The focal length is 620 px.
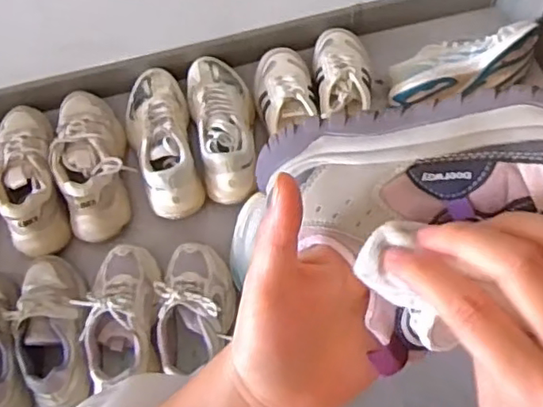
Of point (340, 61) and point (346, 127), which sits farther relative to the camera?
point (340, 61)

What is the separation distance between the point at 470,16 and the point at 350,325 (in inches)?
36.67

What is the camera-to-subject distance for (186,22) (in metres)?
1.018

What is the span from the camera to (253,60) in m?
1.064

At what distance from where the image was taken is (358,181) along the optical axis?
1.021ft

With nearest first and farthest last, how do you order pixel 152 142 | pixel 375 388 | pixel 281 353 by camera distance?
pixel 281 353
pixel 375 388
pixel 152 142

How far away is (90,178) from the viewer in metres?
0.875

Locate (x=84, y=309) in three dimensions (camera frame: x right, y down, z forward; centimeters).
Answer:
(-24.5, 13.7, 81.6)

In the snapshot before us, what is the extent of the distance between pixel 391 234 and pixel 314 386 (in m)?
0.086

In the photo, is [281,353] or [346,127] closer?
[281,353]

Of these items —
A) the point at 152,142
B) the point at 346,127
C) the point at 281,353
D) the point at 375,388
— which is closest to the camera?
the point at 281,353

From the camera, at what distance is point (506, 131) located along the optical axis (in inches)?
11.27

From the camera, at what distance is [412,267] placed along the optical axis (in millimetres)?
268

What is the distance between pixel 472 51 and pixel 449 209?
30.40 inches

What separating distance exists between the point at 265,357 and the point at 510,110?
161 mm

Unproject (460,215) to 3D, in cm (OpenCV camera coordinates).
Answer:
(8.8, 0.5, 29.4)

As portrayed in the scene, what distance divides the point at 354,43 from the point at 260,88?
7.15 inches

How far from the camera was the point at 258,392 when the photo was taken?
309 millimetres

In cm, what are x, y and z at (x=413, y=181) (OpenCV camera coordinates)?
(6.8, -1.1, 30.1)

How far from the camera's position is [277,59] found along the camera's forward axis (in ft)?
3.365

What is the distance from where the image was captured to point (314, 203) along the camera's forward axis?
0.315 metres

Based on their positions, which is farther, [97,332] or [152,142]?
[152,142]

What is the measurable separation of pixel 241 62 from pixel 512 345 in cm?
88.5
